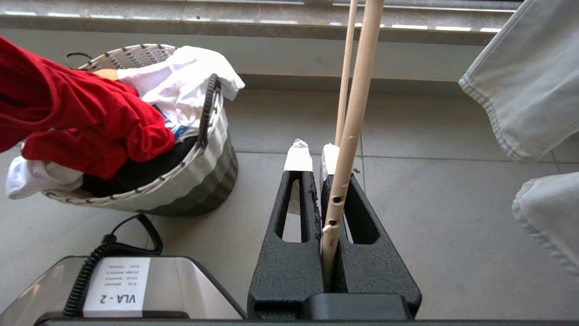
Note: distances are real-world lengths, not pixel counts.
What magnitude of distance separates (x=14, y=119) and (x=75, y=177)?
198 mm

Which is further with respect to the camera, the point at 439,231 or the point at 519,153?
the point at 439,231

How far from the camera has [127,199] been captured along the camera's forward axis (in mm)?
498

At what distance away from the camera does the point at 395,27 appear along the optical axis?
76.0 cm

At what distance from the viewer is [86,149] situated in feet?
1.577

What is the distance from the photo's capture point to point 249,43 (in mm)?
821

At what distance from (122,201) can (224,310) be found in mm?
260

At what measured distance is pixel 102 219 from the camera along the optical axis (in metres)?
0.826

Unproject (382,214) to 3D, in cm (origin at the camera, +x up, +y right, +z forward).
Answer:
(-14.5, 26.1, 83.8)

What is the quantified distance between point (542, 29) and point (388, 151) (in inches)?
21.72

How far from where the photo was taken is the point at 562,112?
371 mm

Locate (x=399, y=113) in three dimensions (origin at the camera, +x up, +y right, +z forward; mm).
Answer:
(169, 360, 980)

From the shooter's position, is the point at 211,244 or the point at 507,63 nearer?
the point at 507,63

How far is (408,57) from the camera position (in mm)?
850

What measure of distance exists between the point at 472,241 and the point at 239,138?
0.745m

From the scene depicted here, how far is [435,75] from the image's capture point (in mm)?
914

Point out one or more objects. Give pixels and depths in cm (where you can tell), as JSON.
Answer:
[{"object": "silver base panel", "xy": [175, 287], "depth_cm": 52.0}, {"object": "hanger", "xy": [358, 90]}]

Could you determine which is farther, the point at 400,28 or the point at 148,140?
the point at 400,28
